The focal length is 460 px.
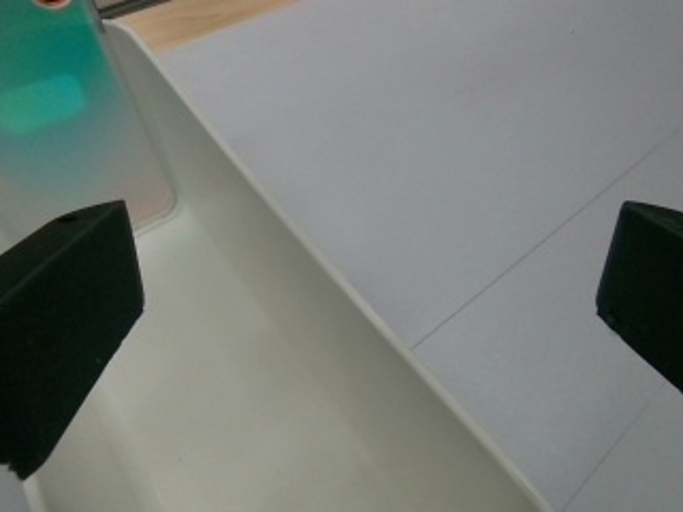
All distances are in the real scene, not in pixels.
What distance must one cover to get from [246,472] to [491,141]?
0.259 metres

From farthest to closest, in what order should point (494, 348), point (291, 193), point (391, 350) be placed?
1. point (291, 193)
2. point (494, 348)
3. point (391, 350)

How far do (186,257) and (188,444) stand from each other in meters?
0.098

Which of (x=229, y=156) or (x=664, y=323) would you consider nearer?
(x=664, y=323)

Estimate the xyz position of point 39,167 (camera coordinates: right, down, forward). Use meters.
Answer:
(-0.149, -0.044, 0.226)

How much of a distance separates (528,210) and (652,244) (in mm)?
225

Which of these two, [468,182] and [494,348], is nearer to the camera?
[494,348]

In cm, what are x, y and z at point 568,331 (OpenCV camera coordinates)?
(12.0, 4.0, 24.4)

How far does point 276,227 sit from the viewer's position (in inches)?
6.41

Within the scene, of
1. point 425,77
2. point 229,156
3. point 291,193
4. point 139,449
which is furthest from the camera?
point 425,77

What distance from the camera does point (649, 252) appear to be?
77mm

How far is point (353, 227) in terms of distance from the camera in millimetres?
273

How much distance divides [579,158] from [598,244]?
74 millimetres

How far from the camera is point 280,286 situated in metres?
0.197

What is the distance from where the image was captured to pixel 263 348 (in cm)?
22.5

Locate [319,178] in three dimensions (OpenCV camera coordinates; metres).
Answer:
(-0.014, -0.049, 0.295)

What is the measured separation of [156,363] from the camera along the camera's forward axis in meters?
0.218

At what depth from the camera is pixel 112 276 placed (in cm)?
8.0

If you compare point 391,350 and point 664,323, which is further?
point 391,350

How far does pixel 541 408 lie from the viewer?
220 millimetres

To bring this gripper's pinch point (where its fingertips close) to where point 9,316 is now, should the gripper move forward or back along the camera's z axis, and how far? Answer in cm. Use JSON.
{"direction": "back", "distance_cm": 5.0}

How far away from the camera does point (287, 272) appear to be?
178mm

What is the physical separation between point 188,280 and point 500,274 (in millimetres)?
171

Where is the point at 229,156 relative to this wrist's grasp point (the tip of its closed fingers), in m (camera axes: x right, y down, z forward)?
(-0.045, -0.032, 0.061)

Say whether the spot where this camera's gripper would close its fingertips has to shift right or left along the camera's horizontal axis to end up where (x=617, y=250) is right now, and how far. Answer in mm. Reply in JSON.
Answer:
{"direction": "right", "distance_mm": 46}

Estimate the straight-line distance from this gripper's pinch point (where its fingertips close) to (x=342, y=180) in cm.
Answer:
19.2

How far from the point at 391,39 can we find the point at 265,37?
10.5cm
